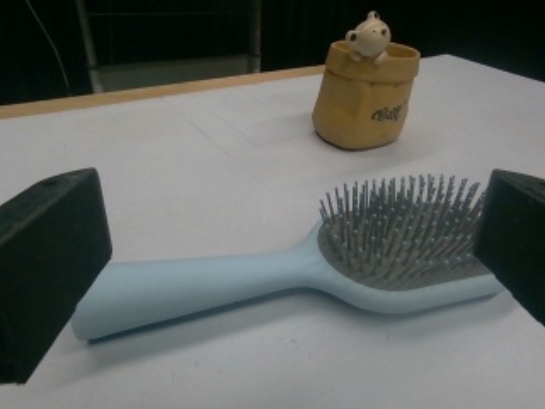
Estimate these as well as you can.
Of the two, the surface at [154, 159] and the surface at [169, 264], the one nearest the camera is the surface at [169, 264].
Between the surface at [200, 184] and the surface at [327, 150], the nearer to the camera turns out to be the surface at [200, 184].
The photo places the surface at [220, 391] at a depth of 14.2 cm.
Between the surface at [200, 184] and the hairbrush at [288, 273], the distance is 11.4 cm.
